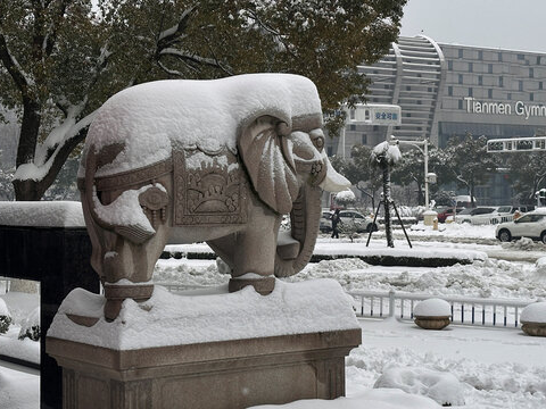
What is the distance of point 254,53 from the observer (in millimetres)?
15699

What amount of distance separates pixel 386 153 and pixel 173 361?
22.7 metres

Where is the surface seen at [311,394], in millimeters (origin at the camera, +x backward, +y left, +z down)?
(-5887, -278, 1392)

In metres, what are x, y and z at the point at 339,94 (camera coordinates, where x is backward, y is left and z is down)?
(-16.15, -1.33, -2.20)

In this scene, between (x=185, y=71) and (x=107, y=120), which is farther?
(x=185, y=71)

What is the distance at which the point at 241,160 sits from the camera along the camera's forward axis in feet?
18.2

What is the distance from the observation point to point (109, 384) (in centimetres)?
515

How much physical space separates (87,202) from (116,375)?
3.77ft

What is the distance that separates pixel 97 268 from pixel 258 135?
4.71 feet

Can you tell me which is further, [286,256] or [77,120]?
[77,120]

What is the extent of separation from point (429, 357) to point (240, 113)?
18.1 feet

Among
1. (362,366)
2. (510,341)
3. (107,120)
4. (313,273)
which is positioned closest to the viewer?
(107,120)

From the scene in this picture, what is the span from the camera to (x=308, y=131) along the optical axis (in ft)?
19.6

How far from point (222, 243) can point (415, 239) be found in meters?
31.9

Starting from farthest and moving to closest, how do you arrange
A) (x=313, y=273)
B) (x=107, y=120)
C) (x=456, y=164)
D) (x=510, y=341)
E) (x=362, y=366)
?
(x=456, y=164) → (x=313, y=273) → (x=510, y=341) → (x=362, y=366) → (x=107, y=120)

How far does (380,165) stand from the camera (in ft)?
90.6

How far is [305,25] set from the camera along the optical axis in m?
15.8

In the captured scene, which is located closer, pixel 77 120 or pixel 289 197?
pixel 289 197

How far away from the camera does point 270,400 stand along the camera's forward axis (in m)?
5.68

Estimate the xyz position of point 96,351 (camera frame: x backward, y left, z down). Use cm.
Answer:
(-513, 114, 95)

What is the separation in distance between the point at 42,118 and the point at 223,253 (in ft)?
49.5

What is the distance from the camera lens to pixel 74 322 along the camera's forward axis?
546cm

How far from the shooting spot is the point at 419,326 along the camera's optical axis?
44.1 ft
